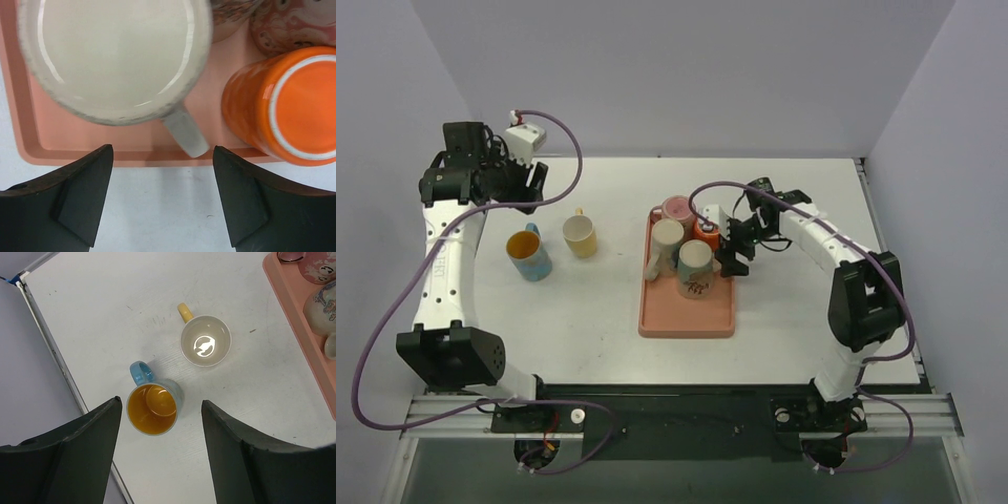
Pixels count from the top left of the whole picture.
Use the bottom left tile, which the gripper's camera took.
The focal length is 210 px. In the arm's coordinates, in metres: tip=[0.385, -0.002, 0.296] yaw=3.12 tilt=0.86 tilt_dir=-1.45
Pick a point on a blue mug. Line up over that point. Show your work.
Blue mug: at (152, 408)
Where the gripper would land: (189, 384)
Offset right in the picture: about -0.077 m
Offset up in the picture: about -0.052 m
Picture right, in the arm's axes = (cos(yaw), sin(yaw)) = (cos(3.12), sin(3.12)) = (-1.000, 0.022)
Picture up, in the arm's axes = (-sin(yaw), cos(yaw)) = (-0.022, -1.000)
Move = offset right * picture right + offset up * picture up = -0.077 * (-1.000, 0.022) + (-0.052) * (-0.022, -1.000) = (0.078, 0.050) m
New position = tip + move = (0.385, -0.002) + (0.078, 0.050) = (0.463, 0.048) m
Length of the move = sqrt(0.078^2 + 0.050^2) = 0.093 m
Lined up already (within 0.02 m)? 0.093 >= 0.02, so no
